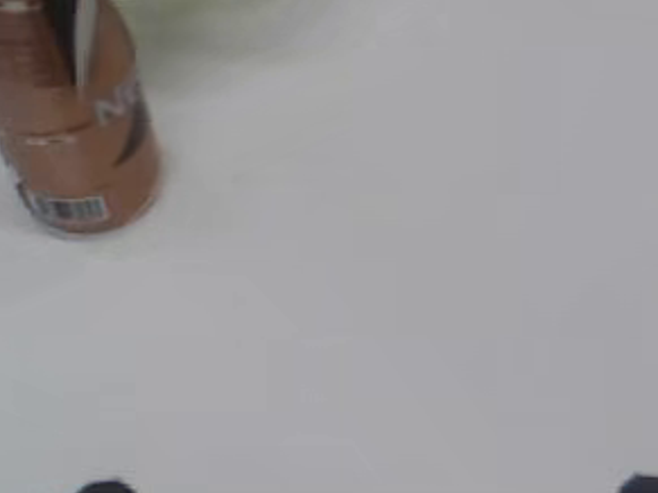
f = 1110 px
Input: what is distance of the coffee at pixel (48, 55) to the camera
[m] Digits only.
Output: 0.366
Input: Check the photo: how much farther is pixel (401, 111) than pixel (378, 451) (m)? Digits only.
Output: 0.106
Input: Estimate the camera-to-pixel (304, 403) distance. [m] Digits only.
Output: 0.379
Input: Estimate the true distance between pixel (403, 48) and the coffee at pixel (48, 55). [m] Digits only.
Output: 0.183
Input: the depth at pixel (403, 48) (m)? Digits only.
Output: 0.498
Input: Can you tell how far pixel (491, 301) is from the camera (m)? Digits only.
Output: 0.405
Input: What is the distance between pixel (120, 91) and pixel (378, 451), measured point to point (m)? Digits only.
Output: 0.153
